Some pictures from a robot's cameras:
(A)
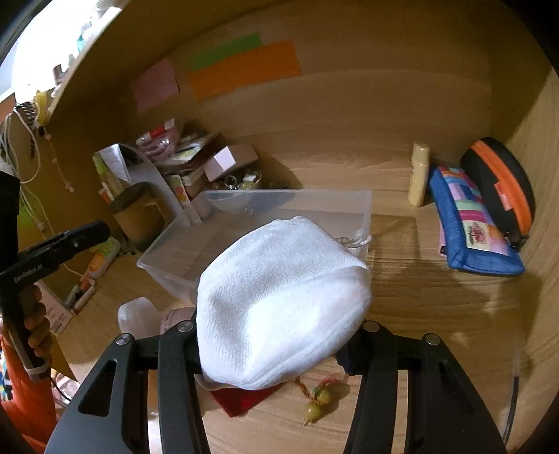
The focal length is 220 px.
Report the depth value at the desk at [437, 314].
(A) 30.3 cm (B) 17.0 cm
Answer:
(B)
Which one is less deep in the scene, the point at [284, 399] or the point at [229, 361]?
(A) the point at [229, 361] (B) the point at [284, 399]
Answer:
(A)
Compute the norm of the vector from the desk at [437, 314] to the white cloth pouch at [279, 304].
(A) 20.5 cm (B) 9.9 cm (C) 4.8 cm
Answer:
(A)
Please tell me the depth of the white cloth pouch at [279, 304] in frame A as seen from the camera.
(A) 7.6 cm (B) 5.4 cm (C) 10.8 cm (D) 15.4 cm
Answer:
(A)
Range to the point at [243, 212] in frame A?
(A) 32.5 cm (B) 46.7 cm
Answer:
(A)
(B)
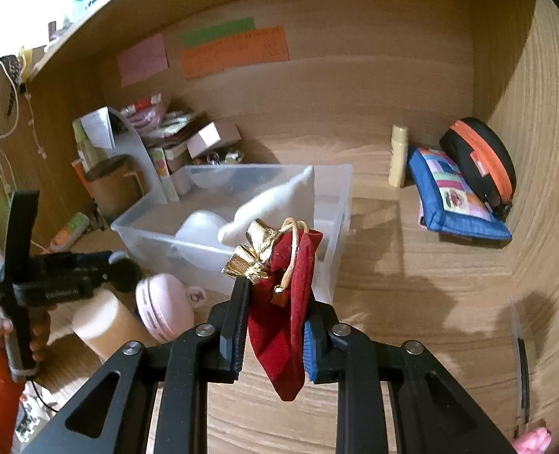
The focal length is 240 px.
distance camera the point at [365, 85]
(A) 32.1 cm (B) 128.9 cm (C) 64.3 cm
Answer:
(A)
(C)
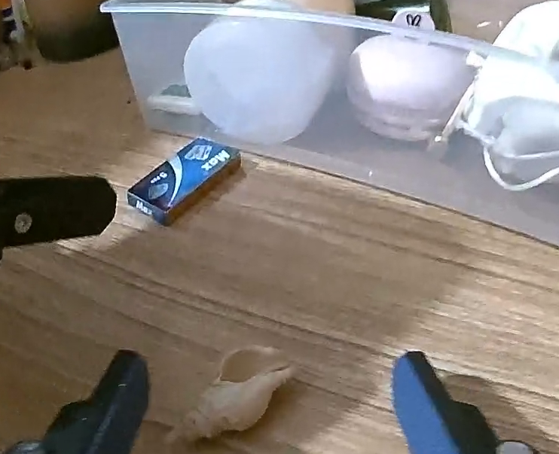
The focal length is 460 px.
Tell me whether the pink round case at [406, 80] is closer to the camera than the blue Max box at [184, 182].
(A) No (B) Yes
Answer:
(B)
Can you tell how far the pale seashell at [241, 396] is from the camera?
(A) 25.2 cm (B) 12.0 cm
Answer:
(B)
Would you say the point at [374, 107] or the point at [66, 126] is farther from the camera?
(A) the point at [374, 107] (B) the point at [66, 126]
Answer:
(B)
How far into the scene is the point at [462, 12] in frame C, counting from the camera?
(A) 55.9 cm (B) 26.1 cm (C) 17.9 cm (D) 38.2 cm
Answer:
(B)
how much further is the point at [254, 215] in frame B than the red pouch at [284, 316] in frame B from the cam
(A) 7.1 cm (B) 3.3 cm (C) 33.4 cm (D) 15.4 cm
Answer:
(A)
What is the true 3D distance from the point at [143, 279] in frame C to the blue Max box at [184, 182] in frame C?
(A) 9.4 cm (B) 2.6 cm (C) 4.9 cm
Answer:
(C)
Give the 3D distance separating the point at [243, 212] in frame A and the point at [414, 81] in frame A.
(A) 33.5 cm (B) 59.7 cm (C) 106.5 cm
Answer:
(A)
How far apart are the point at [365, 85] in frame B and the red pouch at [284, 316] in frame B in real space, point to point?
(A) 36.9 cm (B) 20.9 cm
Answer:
(A)
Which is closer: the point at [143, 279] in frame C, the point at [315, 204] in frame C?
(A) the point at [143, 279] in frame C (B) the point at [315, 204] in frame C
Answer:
(A)
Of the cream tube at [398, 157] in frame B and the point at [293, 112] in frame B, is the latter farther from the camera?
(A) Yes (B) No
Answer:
(A)
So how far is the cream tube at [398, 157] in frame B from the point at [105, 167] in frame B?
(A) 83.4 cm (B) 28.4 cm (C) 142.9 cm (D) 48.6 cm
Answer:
(D)
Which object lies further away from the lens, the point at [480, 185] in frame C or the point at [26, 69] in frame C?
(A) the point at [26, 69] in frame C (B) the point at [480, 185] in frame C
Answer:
(A)
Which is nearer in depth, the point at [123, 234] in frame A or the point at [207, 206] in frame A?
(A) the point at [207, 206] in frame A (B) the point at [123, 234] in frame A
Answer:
(A)
